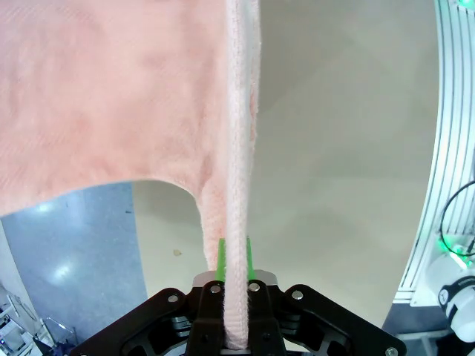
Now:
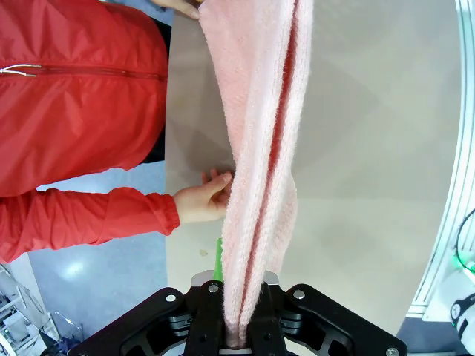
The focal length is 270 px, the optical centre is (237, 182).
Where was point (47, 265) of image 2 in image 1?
[34, 272]
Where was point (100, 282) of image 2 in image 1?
[87, 284]
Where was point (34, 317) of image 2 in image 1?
[27, 324]
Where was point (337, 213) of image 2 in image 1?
[311, 204]
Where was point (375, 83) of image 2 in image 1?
[345, 65]
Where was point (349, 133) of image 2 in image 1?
[319, 120]
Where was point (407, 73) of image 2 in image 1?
[379, 53]
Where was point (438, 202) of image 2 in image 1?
[418, 187]
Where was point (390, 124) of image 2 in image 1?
[363, 108]
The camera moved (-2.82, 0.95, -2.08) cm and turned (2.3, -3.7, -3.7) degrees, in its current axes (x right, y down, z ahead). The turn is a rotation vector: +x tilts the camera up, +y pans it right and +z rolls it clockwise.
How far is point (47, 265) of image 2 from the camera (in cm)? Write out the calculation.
In image 1: (34, 272)
Lens distortion: too large to triangulate
Depth by eye ≈ 236.5 cm
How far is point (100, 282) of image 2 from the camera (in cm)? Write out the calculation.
In image 1: (87, 284)
Lens distortion: too large to triangulate
Depth by eye ≈ 207.7 cm
